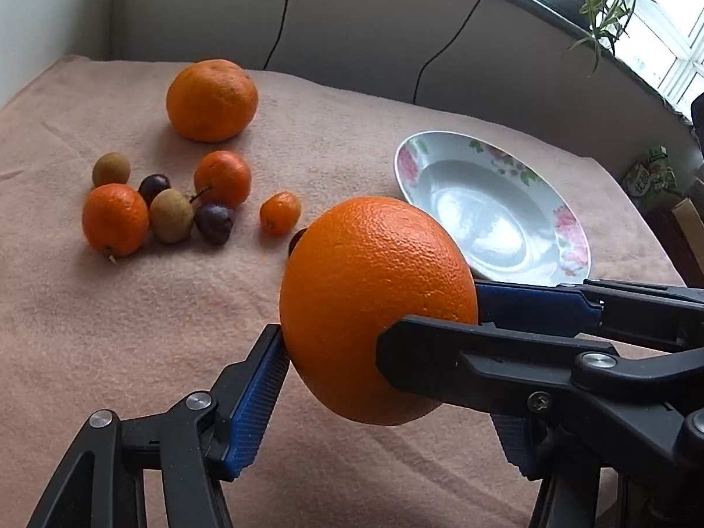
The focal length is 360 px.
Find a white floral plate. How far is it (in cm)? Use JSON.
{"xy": [515, 231], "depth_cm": 28.9}
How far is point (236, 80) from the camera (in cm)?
22.7
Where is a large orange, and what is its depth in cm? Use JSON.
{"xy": [373, 260], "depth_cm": 9.3}
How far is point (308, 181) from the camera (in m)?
0.250
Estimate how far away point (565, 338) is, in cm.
6.5
